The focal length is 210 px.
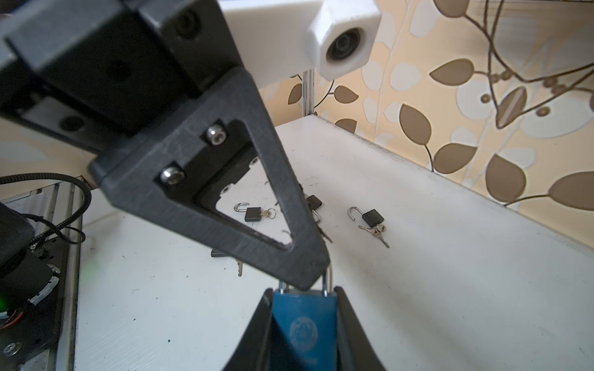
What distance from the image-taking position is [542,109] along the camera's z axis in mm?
376

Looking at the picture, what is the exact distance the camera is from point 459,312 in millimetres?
292

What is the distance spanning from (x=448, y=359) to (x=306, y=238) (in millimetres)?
307

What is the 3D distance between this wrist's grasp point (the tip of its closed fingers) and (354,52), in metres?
0.122

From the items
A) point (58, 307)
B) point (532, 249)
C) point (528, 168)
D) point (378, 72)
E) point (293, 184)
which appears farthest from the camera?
point (378, 72)

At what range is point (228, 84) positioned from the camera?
76 mm

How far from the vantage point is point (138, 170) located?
2.73 inches

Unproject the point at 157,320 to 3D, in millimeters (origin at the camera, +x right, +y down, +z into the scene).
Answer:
(-203, 181, 287)

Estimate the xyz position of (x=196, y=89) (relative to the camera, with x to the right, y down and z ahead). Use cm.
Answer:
(-3.9, -3.1, 7.5)

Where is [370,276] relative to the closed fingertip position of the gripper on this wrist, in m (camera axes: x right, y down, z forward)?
(0.106, 0.093, 0.237)

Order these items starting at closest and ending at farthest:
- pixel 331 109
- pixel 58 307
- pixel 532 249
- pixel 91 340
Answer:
pixel 91 340 < pixel 58 307 < pixel 532 249 < pixel 331 109

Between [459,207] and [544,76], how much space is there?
0.834ft

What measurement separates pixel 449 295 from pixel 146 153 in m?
0.398

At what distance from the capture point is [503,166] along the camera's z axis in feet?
1.474

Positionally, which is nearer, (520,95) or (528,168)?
(520,95)

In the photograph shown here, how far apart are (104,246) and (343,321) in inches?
19.14

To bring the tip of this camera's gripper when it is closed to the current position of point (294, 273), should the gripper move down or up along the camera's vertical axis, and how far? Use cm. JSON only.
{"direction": "up", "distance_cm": 1.9}

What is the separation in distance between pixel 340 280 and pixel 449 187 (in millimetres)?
358

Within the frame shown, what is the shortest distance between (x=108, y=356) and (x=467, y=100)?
732 mm

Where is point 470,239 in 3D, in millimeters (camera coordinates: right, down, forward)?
(306, 103, 384)

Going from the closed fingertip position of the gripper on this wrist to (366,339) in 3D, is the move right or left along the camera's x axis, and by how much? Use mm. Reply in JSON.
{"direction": "right", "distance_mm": 21}

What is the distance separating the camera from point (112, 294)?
1.028ft

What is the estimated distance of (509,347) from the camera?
0.261 m

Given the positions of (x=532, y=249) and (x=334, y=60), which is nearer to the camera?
(x=334, y=60)

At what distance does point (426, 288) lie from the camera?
0.317 metres

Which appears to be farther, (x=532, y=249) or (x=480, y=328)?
(x=532, y=249)

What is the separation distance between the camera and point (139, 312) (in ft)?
0.967
